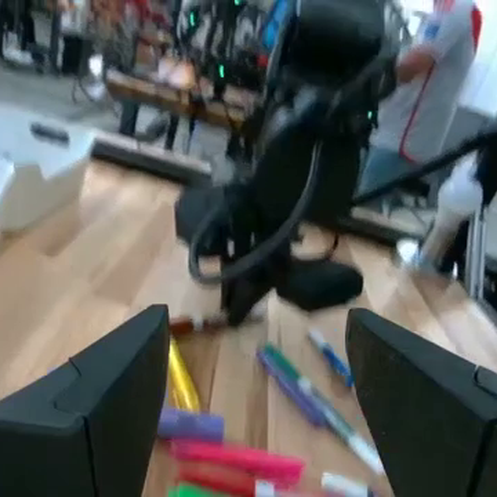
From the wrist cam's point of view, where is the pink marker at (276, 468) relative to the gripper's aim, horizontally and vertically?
0.022 m to the right, then 0.172 m down
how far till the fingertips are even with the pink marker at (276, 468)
about 0.124 m
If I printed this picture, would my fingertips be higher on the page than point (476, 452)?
yes
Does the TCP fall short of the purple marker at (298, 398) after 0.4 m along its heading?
no
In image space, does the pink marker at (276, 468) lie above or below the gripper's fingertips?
below
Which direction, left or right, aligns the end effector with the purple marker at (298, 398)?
right
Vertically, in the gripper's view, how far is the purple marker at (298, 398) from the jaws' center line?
0.174 m down
